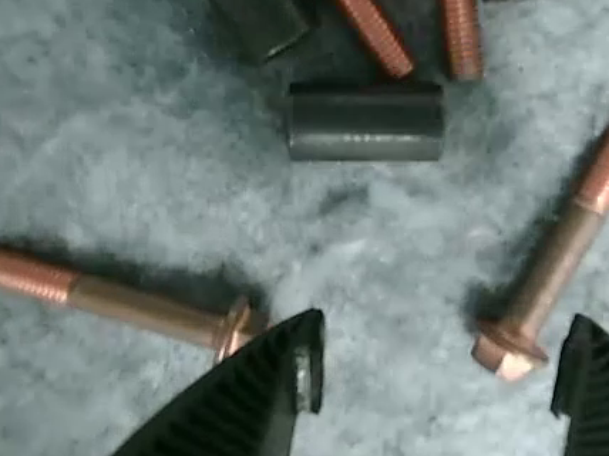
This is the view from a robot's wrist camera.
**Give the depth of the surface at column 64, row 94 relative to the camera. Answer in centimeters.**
15.3

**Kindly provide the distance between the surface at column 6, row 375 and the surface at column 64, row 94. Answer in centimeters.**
7.2

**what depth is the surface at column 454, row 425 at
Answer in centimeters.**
16.5

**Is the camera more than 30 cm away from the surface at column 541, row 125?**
No.

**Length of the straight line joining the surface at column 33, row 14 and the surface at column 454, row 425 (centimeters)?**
14.0

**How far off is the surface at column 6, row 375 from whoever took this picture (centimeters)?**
17.0

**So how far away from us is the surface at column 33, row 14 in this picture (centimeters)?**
14.9

